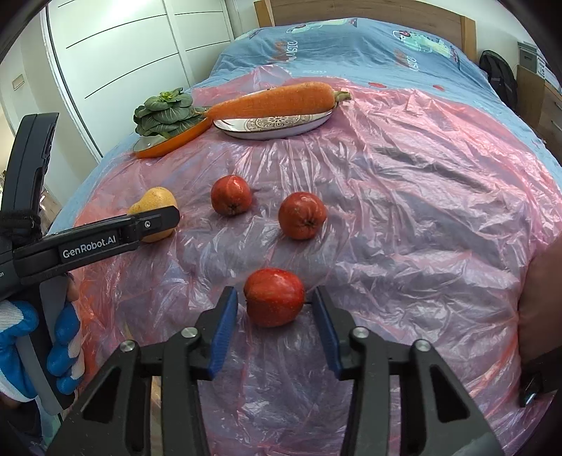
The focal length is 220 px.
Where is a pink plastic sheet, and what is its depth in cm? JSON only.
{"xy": [442, 208], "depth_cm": 12.6}
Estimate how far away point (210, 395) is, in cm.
9.4
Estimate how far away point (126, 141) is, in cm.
41.8
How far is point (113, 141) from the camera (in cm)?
69.3
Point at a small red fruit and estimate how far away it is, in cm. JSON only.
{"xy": [231, 195], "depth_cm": 16.4}
